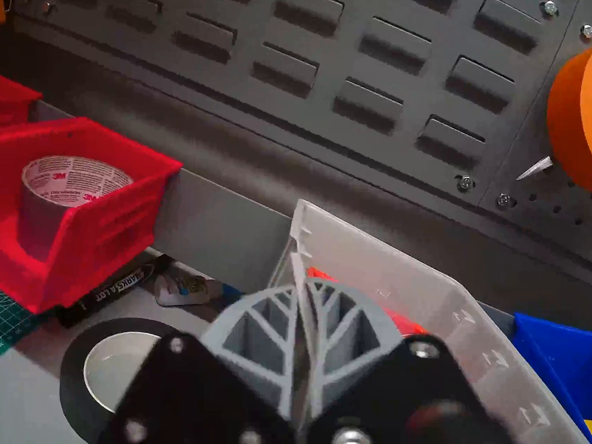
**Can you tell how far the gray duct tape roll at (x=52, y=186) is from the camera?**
The distance from the camera to the gray duct tape roll at (x=52, y=186) is 225 millimetres.

